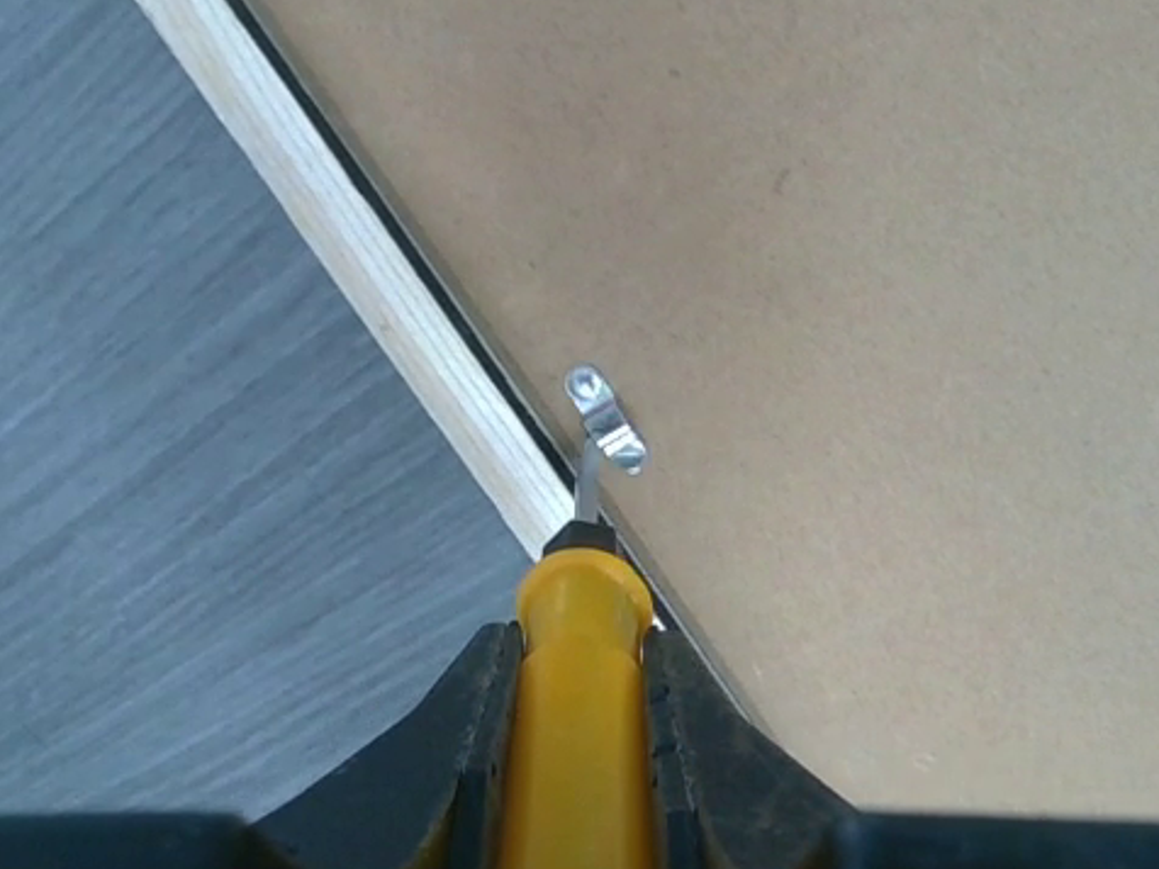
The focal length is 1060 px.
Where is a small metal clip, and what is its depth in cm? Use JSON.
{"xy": [605, 419], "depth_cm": 20.9}
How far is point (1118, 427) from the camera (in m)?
0.19
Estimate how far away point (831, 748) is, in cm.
22.3
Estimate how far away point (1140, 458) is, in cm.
19.1
